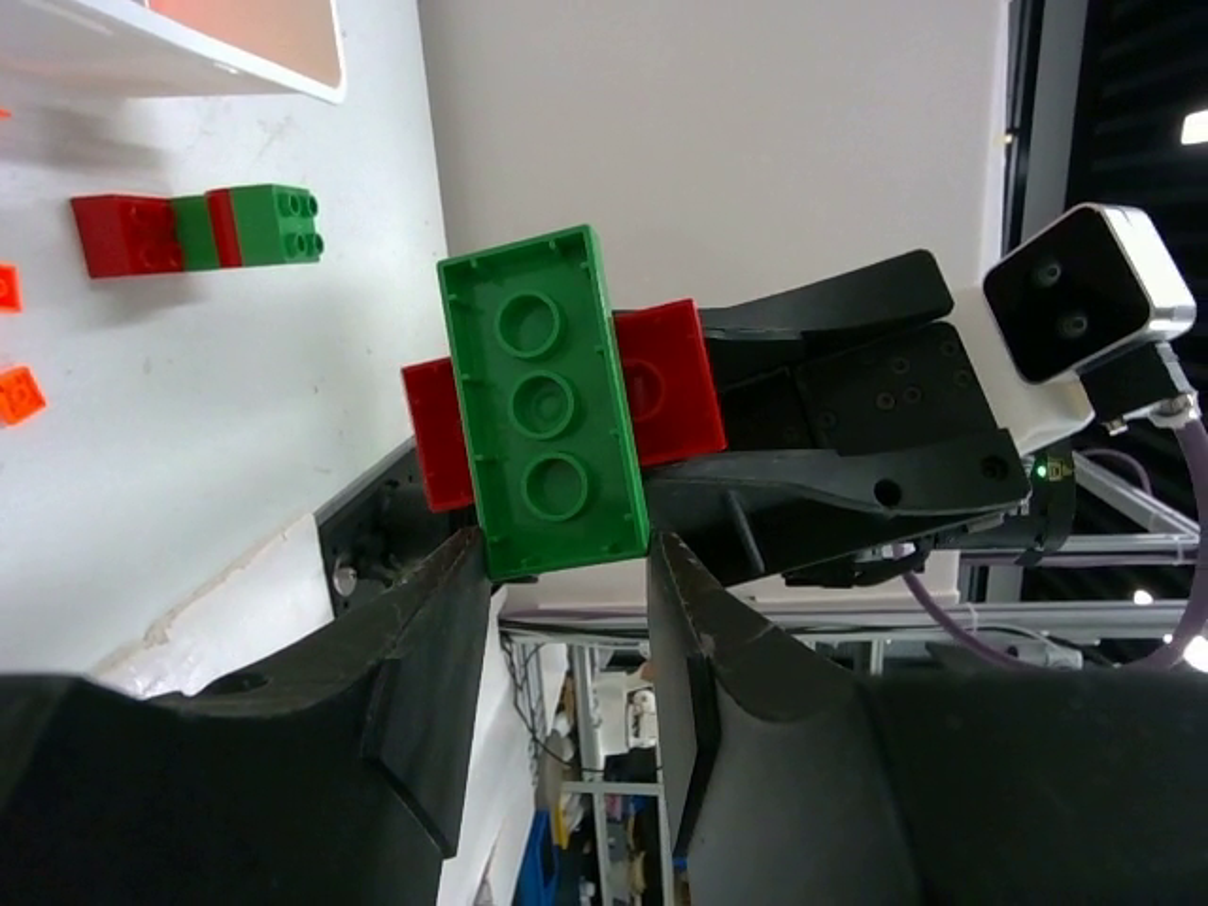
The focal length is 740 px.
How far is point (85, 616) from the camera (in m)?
0.289
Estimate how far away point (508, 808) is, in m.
0.928
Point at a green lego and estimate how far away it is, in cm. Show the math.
Position in the image: (195, 234)
Endpoints: (186, 197), (203, 269)
Size in pixels = sqrt((203 - 186)^2 + (269 - 197)^2) = 74 px
Actual size ≈ 3.0 cm
Depth = focal length * actual size / size in pixels = 740 * 3.0 / 74 = 30.0 cm
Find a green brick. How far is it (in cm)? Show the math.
Position in the image: (559, 499)
Endpoints: (517, 243), (571, 565)
Size in pixels = sqrt((571 - 517)^2 + (565 - 243)^2) = 326 px
Actual size ≈ 6.4 cm
Depth = focal length * actual size / size in pixels = 740 * 6.4 / 326 = 14.5 cm
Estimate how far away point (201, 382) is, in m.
0.363
